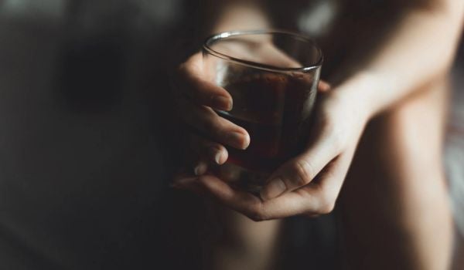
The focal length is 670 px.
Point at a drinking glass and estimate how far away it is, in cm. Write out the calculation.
Position in the image: (264, 96)
Edge pixels: (258, 190), (266, 30)
Size in the image = √((266 - 258)² + (190 - 30)²) = 160 px
Real size ≈ 10.6 cm
Depth = focal length × real size / size in the image = 670 × 10.6 / 160 = 44.4 cm
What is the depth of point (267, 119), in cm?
43.6
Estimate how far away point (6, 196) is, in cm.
53.3
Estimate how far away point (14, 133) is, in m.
0.533
